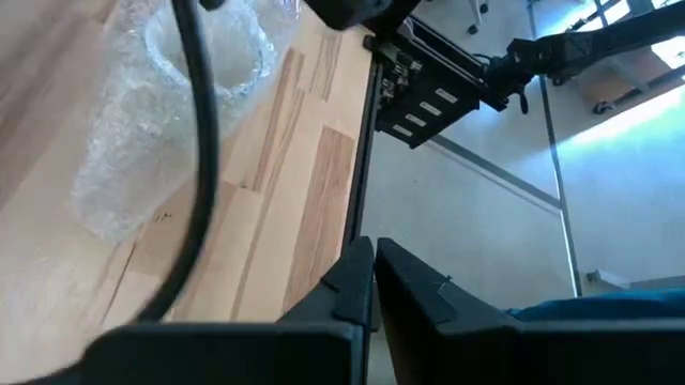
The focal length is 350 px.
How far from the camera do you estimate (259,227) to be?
338 millimetres

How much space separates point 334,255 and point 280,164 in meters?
0.113

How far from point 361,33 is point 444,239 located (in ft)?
4.022

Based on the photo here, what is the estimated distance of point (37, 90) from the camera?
0.937 ft

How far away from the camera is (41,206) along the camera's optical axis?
0.259 m

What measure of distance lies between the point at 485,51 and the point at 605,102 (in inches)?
49.10

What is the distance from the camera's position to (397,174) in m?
1.587

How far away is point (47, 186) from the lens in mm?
266

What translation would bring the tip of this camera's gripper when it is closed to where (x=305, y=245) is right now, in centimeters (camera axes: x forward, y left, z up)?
(24.5, 5.1, -3.2)

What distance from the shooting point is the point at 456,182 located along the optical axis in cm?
177.1

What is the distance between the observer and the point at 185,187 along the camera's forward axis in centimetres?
31.6

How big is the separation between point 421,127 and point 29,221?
605 millimetres

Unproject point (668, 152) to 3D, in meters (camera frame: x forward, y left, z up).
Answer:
(3.225, -3.039, 0.406)

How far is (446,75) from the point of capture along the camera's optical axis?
0.584 m

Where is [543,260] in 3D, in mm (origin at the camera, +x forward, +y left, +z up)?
(1881, -1081, -354)

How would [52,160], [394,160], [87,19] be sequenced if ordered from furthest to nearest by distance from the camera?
[394,160] → [87,19] → [52,160]

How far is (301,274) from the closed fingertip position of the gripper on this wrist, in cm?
24.5

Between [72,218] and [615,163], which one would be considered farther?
[615,163]

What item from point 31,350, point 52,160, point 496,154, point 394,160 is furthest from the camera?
point 496,154

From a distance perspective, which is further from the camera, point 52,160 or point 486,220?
point 486,220

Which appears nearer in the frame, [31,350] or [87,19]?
[31,350]

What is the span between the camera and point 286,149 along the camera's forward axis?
385mm

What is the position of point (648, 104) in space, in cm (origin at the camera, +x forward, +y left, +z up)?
(305.2, -269.5, 81.3)

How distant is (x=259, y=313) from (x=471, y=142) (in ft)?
6.162

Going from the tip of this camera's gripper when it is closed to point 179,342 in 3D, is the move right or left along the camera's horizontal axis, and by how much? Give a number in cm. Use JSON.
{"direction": "left", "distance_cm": 2.7}

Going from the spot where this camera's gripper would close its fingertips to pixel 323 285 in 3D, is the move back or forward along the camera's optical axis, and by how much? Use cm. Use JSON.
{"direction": "back", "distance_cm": 3.8}

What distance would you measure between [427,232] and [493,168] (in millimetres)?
716
